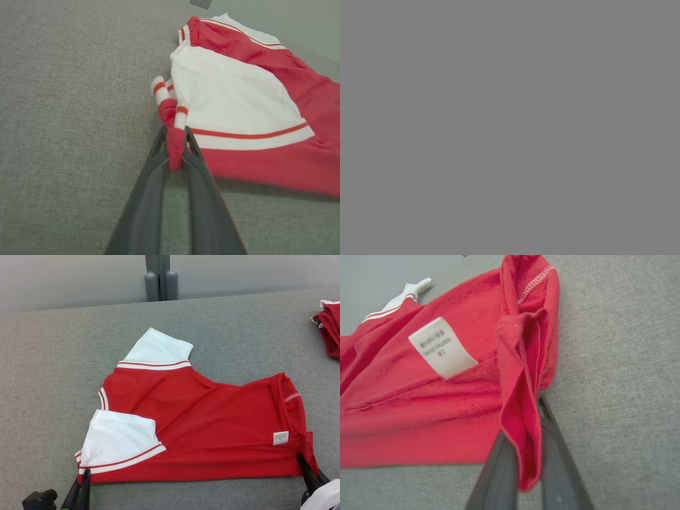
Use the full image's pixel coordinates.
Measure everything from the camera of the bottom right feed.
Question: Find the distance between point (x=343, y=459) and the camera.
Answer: Approximately 17.4 cm

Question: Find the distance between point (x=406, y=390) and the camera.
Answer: Approximately 16.0 cm

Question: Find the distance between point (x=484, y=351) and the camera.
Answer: Approximately 14.5 cm

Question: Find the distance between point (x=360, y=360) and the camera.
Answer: Approximately 21.5 cm

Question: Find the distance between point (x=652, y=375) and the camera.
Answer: Approximately 9.9 cm

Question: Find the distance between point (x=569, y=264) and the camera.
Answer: Approximately 17.5 cm

